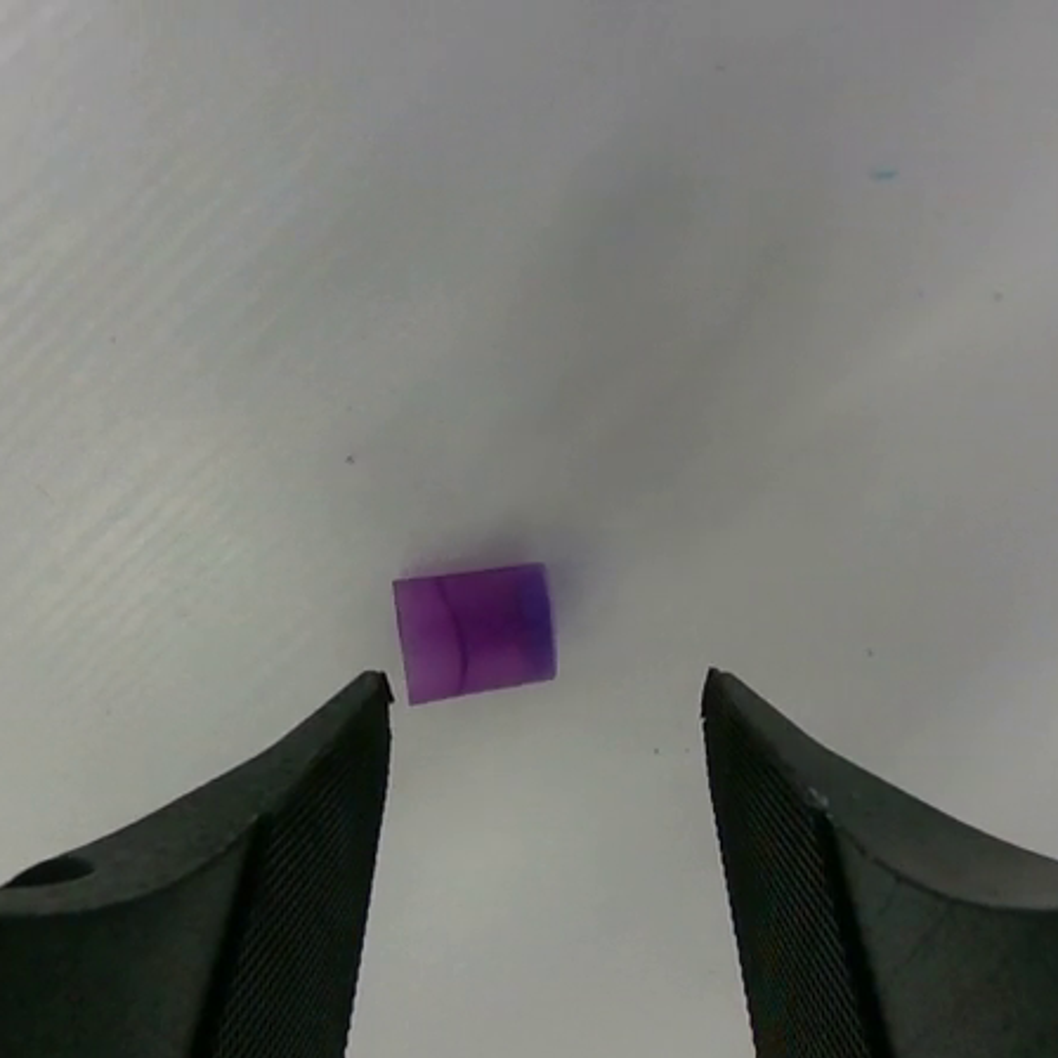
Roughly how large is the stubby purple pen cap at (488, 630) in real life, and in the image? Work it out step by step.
Actual size ≈ 3.0 cm
Opposite edges: (402, 642), (552, 622)
Size in the image = sqrt((552 - 402)^2 + (642 - 622)^2) = 151 px
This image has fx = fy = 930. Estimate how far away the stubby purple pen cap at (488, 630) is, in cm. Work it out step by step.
Depth = focal length * actual size / size in the image = 930 * 3.0 / 151 = 18.5 cm
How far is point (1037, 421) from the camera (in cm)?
20.7
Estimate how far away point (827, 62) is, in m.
0.163
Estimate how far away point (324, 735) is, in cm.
11.6
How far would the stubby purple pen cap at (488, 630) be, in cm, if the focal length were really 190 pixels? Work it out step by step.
Depth = focal length * actual size / size in the image = 190 * 3.0 / 151 = 3.8 cm
